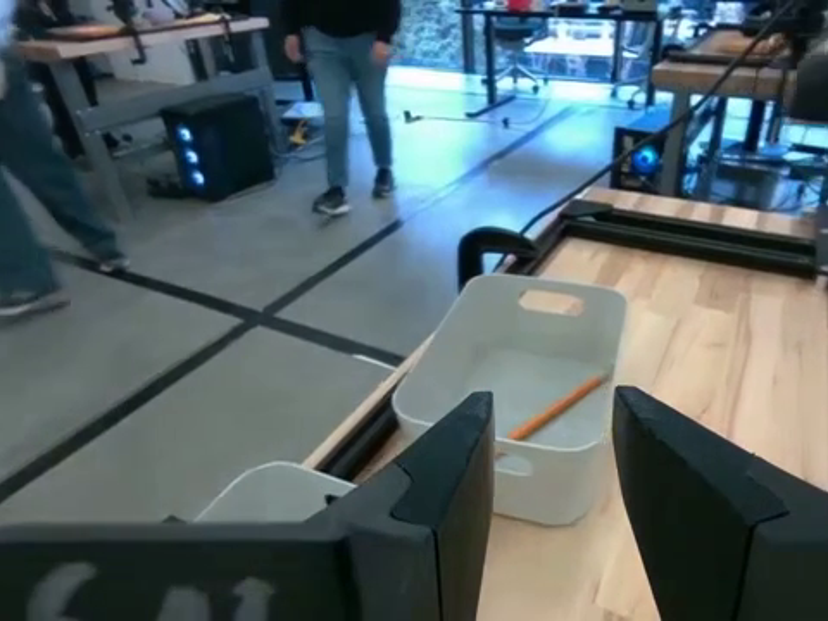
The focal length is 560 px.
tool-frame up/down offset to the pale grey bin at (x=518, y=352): Down 15.9 centimetres.
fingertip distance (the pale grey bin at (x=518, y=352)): 42.3 centimetres.
